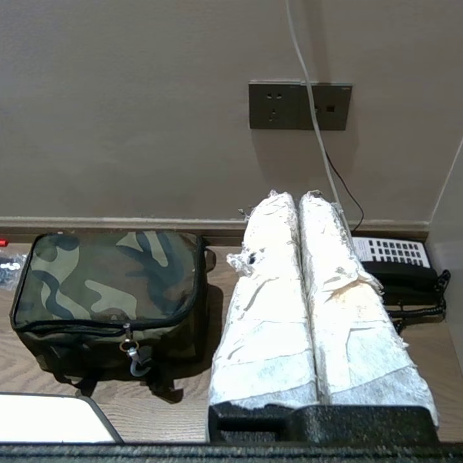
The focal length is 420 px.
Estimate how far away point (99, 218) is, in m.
0.973
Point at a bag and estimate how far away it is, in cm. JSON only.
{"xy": [108, 314], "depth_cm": 68.2}
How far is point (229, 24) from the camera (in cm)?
64.8
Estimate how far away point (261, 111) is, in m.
0.750
